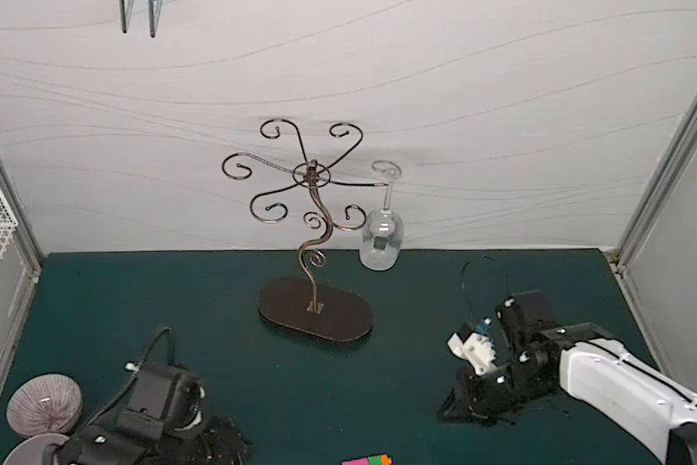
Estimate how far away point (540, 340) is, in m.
0.70
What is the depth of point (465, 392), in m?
0.82
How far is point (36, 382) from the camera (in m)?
1.00
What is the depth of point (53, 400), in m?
1.00
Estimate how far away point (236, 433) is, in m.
0.76
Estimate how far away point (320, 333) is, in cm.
112.5
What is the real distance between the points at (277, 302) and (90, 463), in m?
0.62
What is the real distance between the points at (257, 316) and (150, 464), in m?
0.59
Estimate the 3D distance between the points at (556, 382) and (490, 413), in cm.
14.7
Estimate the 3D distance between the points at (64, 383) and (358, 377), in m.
0.47
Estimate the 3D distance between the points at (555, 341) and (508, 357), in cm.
12.2
